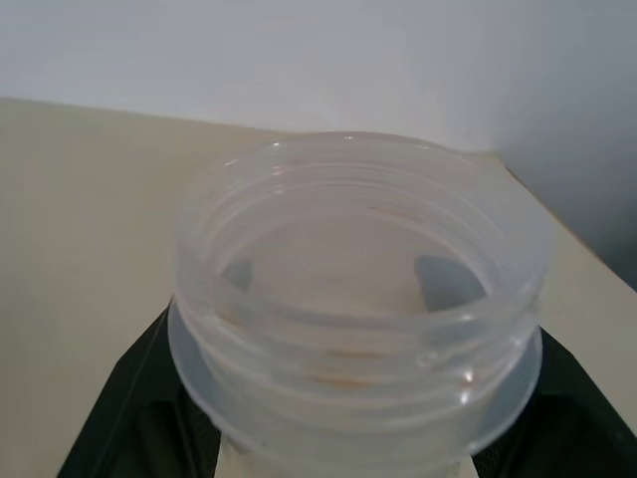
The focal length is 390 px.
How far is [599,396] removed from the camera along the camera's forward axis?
0.08 m

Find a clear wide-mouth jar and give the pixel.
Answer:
(358, 300)
